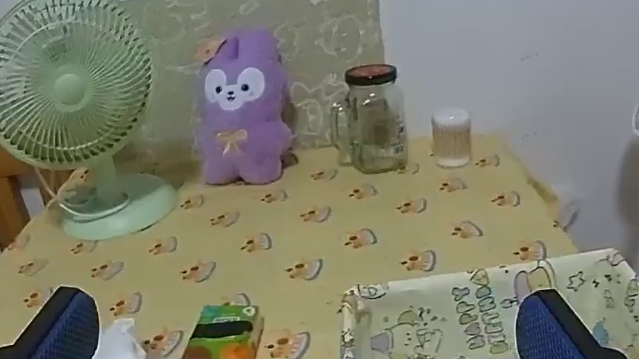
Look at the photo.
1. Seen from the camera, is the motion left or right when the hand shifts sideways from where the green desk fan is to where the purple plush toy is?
right
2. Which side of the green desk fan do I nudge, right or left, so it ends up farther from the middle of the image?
right
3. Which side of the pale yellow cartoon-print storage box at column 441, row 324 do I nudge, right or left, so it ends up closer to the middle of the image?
right
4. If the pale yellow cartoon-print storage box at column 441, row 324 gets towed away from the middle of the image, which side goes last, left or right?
left
